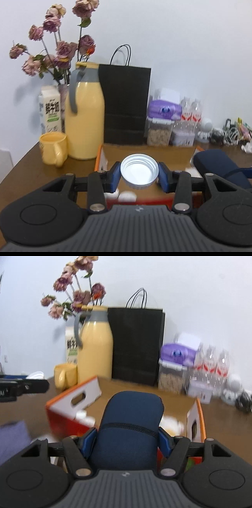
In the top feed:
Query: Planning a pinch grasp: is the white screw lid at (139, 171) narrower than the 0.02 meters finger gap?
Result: nope
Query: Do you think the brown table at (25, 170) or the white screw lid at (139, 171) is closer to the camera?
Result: white screw lid
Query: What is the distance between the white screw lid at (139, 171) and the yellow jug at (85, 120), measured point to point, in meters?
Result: 0.334
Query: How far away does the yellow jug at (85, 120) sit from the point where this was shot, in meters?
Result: 0.417
